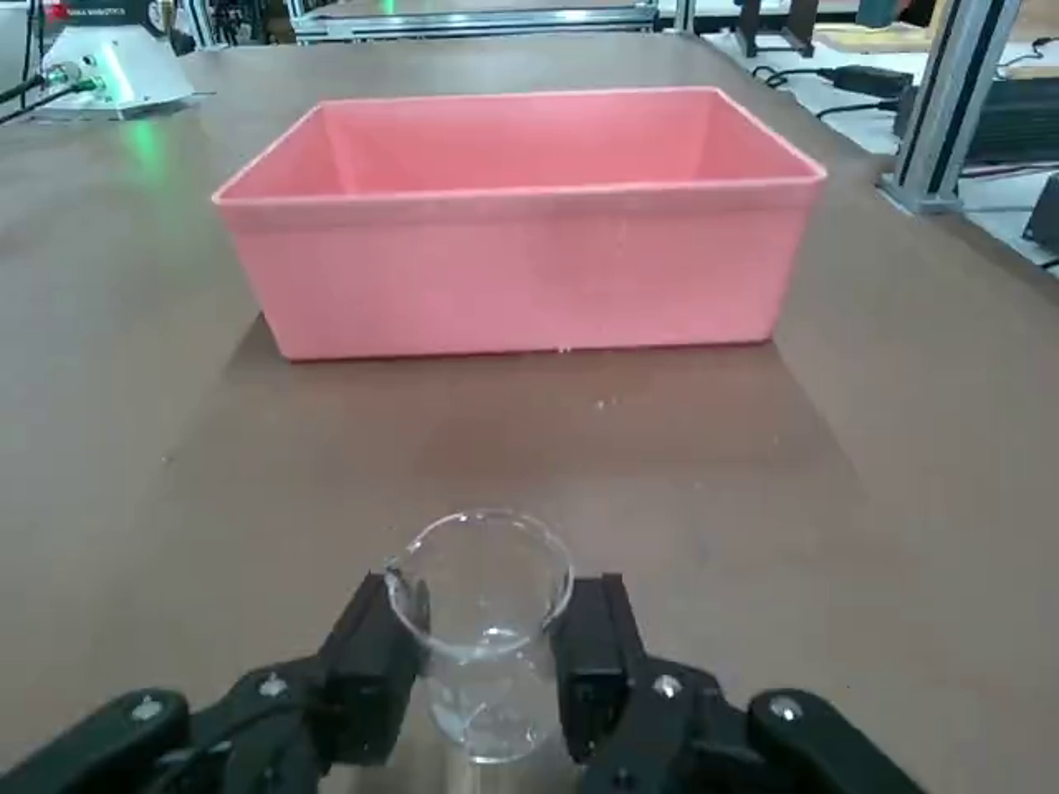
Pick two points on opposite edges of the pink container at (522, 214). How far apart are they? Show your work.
Physical span ≈ 30.1 cm
Edges: (232, 233), (810, 211)
Span in the image = √((810 − 232)² + (233 − 211)²) = 578 px
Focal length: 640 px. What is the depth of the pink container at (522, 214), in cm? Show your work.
Depth = focal length × physical span / span in the image = 640 × 30.1 / 578 = 33.3 cm
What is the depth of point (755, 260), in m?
0.351
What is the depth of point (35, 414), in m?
0.354
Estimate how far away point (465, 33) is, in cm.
208.5
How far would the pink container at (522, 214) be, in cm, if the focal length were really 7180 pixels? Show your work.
Depth = focal length × physical span / span in the image = 7180 × 30.1 / 578 = 373.9 cm
